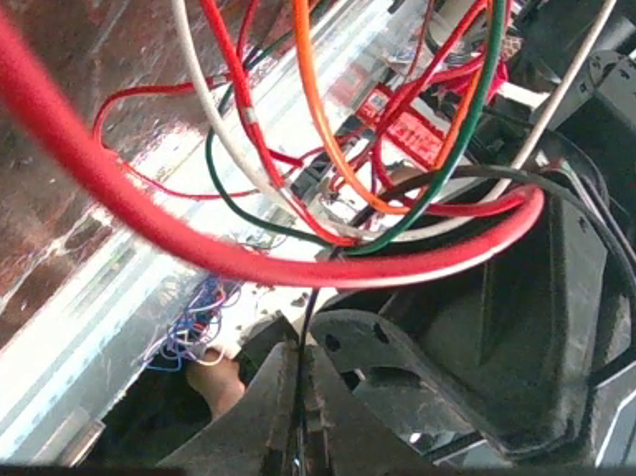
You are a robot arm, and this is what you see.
By how much does the camera's distance to the spot at 351,75 exceed its distance to the spot at 141,38?
A. 54.8 in B. 28.4 in C. 105.7 in D. 14.7 in
D

Farther one, the spot at 53,400 or the spot at 200,376?
A. the spot at 53,400 B. the spot at 200,376
B

In this photo, does the spot at 119,337 lie less than 10 in from the point the shot was taken from?
A. Yes B. No
B

From the spot at 200,376, how far is the spot at 53,400?
A. 13.6 in B. 19.1 in C. 9.7 in D. 6.9 in
B

How far does the camera sit from the spot at 137,70?
A. 7.5 in B. 5.2 in
B

Checking: how far is the spot at 96,364 from my camera right now?
A. 3.6 in B. 5.6 in C. 8.7 in D. 13.5 in
D

